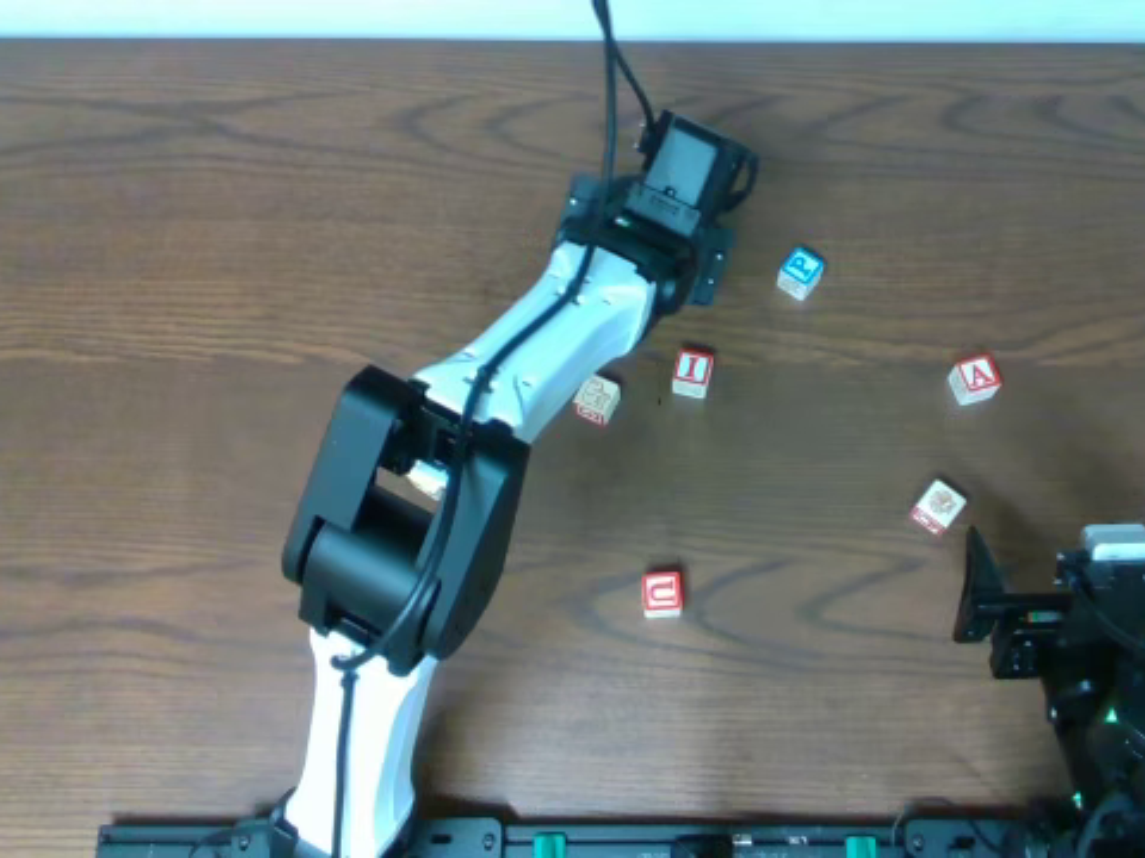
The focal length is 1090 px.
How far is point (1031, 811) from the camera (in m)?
0.726
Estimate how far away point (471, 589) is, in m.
0.529
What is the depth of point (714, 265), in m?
0.874
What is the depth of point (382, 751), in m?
0.607
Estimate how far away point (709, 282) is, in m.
0.878
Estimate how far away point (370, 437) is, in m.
0.509
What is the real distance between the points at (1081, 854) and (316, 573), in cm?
45.3
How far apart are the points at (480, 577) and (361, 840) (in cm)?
22.6
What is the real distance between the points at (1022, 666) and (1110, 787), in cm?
11.0
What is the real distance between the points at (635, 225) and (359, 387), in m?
0.234
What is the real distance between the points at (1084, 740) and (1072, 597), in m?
0.093
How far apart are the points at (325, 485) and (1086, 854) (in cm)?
46.4
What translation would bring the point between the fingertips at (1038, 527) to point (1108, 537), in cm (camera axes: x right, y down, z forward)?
4.9, 0.7, -0.3
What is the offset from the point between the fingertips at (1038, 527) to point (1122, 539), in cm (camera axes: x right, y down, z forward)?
4.9, 0.6, -2.6
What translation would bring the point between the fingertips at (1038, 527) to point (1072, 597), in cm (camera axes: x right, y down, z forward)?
-0.4, 3.8, -7.6
